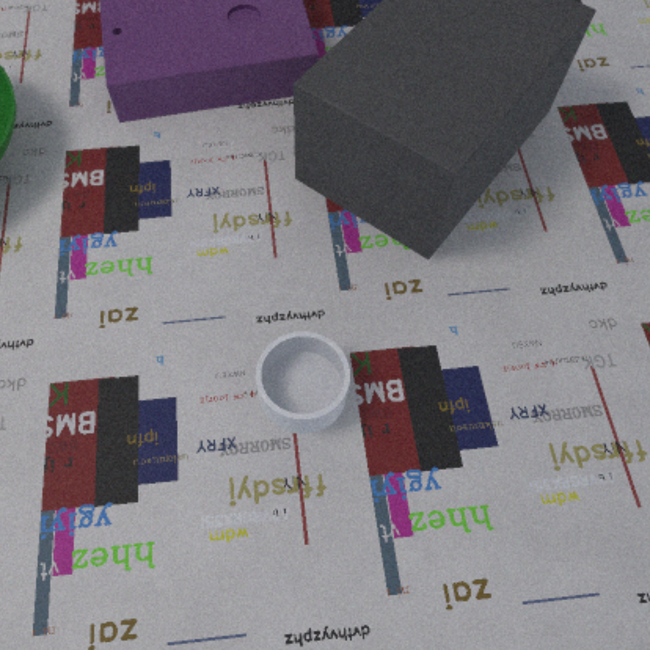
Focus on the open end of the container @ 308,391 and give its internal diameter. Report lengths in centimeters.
approximately 3.9 centimeters
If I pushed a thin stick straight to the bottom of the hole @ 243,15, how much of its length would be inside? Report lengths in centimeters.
approximately 0.3 centimeters
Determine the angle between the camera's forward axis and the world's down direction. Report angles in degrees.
approximately 27 degrees
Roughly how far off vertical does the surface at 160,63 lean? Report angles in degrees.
approximately 90 degrees
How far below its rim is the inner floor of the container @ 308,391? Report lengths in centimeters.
approximately 1.7 centimeters
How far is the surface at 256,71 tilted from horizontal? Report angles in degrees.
approximately 89 degrees
